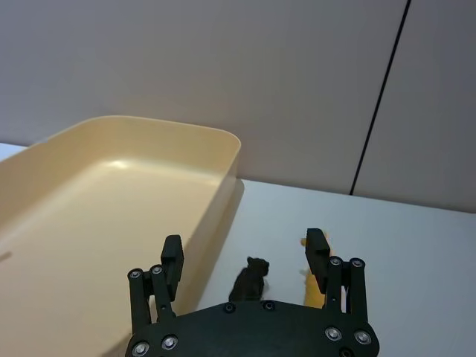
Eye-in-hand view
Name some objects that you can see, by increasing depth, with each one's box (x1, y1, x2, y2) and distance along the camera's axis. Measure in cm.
1. black panther figurine: [229, 257, 269, 302]; 29.7 cm
2. beige plastic bin: [0, 116, 240, 357]; 39.3 cm

